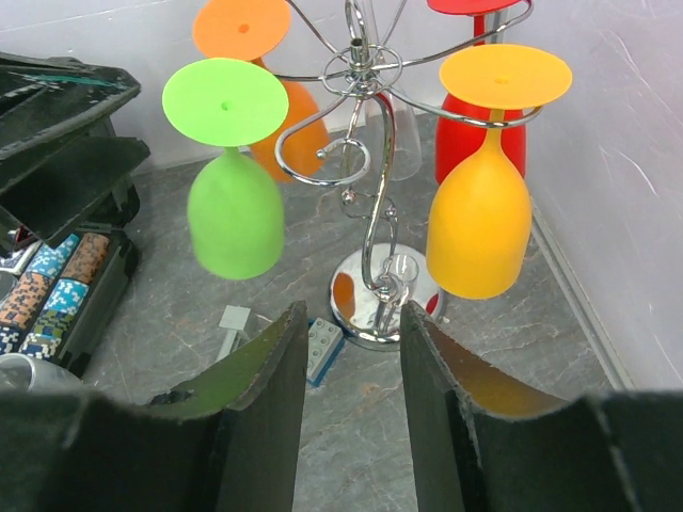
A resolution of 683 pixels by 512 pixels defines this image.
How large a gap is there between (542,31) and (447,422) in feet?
2.059

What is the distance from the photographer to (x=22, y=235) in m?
0.253

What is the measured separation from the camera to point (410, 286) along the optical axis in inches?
22.10

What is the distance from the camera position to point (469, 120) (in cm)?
25.2

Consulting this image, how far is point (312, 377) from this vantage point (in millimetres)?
506

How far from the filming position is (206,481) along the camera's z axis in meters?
0.058

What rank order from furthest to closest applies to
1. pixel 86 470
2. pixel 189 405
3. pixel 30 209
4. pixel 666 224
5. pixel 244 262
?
pixel 666 224 > pixel 244 262 > pixel 30 209 > pixel 189 405 > pixel 86 470

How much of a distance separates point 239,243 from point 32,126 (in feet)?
0.616

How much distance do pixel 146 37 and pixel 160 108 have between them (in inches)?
4.28

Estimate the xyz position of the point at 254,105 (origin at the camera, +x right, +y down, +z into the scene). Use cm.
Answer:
(-5.4, -9.4, 28.8)

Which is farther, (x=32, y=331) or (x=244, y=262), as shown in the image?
(x=32, y=331)

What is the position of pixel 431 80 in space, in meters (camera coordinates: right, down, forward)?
(0.148, -0.288, 0.750)

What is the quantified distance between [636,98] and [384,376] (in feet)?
1.245

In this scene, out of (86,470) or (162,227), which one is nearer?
(86,470)

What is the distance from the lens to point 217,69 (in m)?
0.296

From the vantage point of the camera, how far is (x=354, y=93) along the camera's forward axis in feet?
1.033

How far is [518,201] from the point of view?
0.317 m

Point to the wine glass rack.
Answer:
[376, 229]
